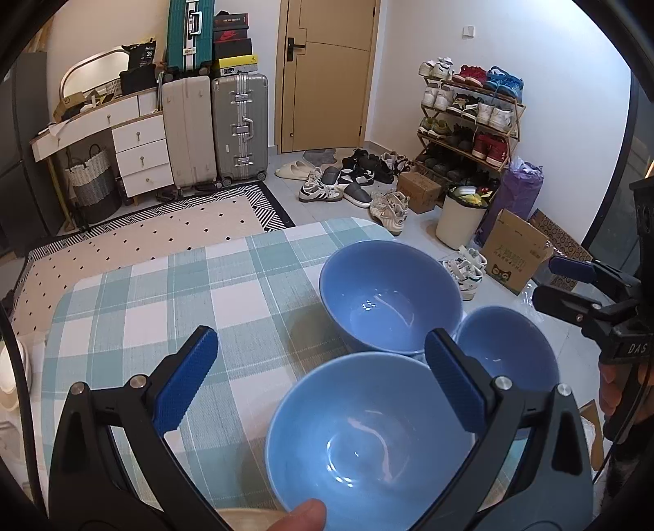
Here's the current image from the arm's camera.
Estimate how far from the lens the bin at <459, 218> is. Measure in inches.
43.6 inches
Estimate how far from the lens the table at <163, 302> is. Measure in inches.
12.8 inches
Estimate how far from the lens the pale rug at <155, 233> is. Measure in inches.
44.8 inches
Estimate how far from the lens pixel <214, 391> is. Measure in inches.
9.4 inches
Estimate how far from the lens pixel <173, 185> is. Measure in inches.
55.2 inches
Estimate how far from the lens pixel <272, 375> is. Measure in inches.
10.5 inches
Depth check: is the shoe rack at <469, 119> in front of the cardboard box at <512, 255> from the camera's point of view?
no
